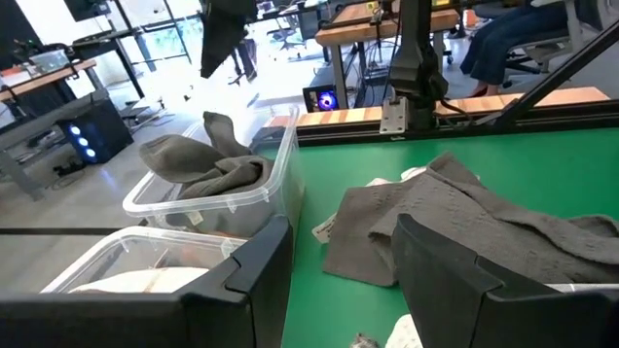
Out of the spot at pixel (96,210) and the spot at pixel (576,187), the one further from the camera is the spot at pixel (96,210).
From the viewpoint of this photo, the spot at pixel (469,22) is three hundred fifty-two centimetres away.
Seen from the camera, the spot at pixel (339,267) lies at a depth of forty-one centimetres.
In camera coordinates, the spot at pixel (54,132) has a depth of three hundred twenty-four centimetres.
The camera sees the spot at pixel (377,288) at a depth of thirty-eight centimetres.
